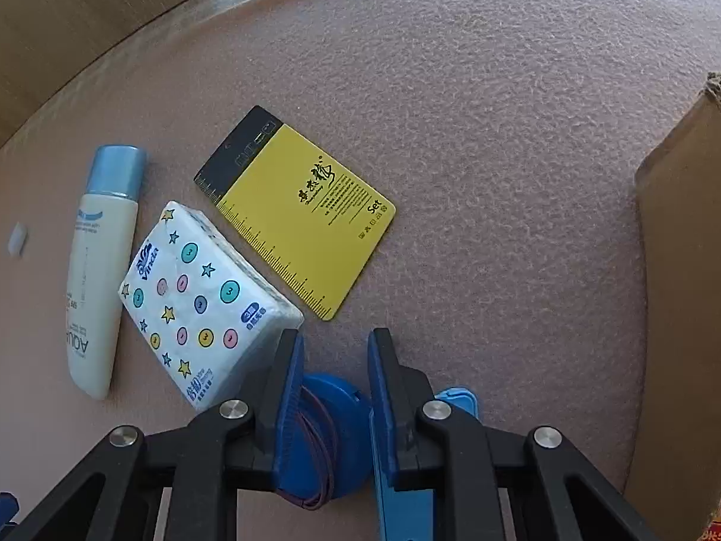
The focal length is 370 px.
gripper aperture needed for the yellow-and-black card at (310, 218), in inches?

Close to 1.9 in.

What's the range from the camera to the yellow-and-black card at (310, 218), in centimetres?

The depth is 14.3 cm.

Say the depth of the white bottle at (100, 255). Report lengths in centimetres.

I'd say 16.1 cm.

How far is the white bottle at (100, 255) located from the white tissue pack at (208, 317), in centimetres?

roughly 8.9 cm

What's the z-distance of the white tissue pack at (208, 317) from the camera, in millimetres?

121 mm or so.

